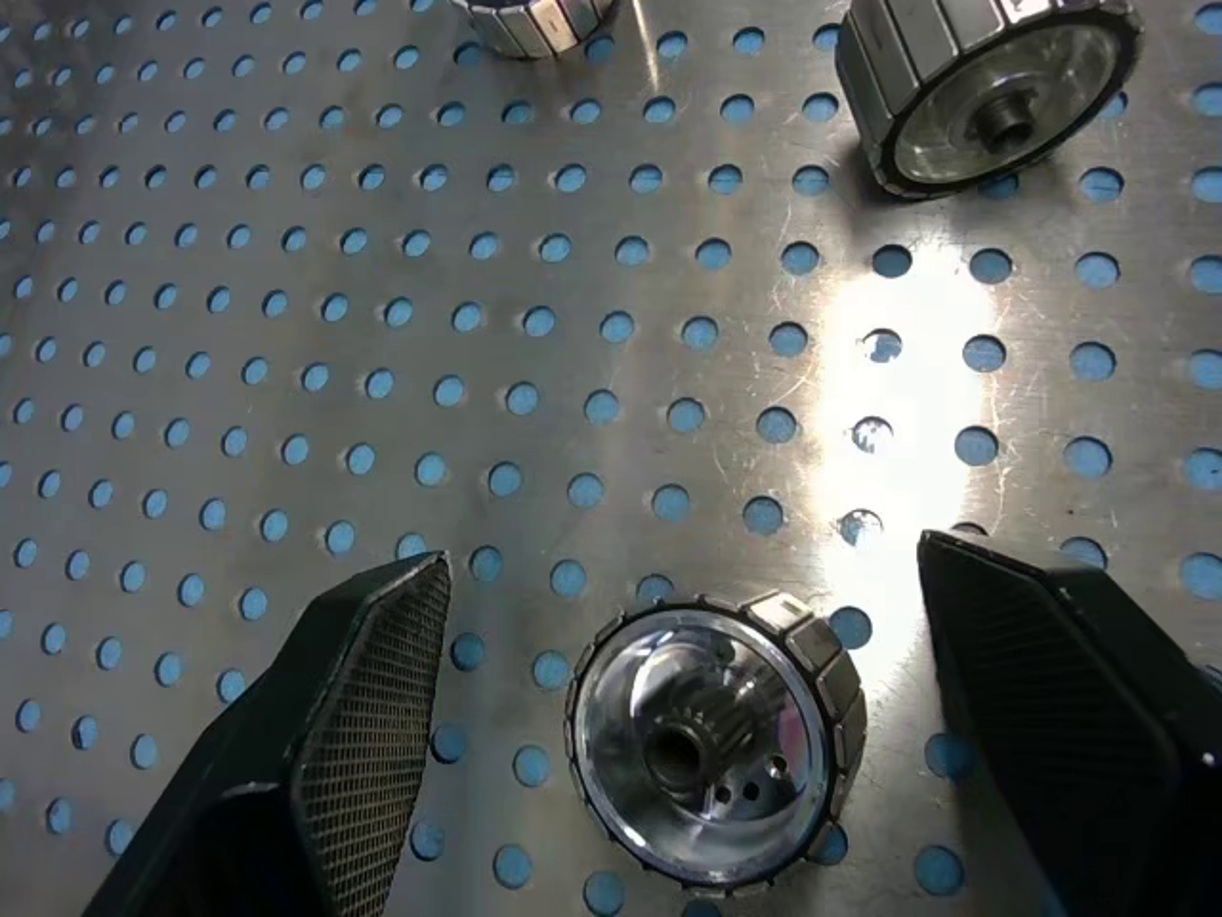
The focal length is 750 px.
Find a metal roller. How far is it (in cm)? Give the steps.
Pixel: (965, 90)
Edge pixels: (848, 99), (1108, 99)
Size in the image = 1108 - 848 = 260 px
Physical size ≈ 3.8 cm
Distance from the camera = focal length * physical size / size in the image = 750 * 3.8 / 260 = 11.0 cm
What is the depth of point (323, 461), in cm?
15.5
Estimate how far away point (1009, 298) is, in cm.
12.3
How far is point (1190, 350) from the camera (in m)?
0.11
